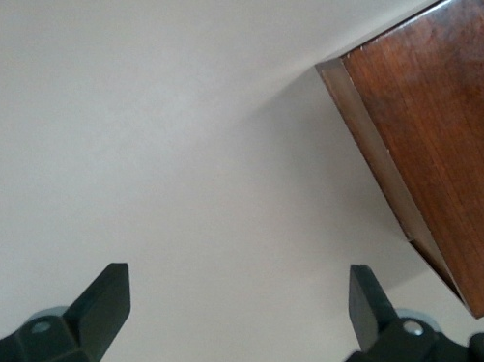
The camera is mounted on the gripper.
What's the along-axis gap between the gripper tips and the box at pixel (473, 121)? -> 0.238 meters.
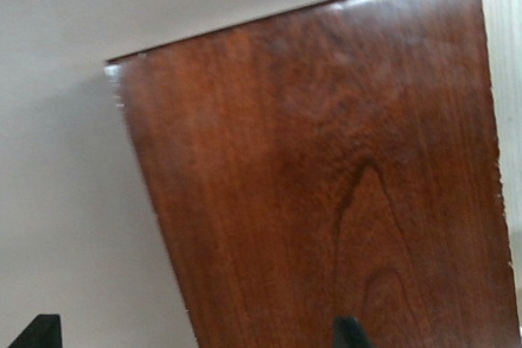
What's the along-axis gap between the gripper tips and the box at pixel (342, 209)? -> 0.178 meters.
